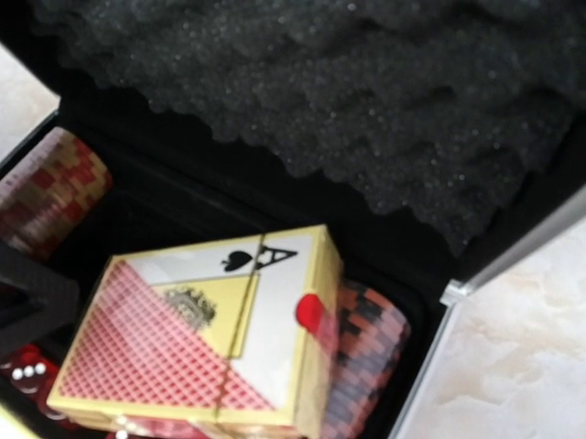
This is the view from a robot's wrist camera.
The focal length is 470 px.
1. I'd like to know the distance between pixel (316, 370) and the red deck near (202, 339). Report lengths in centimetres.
3.5
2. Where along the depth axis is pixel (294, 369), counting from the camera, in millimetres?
116
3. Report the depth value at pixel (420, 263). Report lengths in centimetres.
15.9
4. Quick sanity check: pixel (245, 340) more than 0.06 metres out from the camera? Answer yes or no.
yes
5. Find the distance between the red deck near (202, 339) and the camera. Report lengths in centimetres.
13.4
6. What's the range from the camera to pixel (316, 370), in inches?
4.9
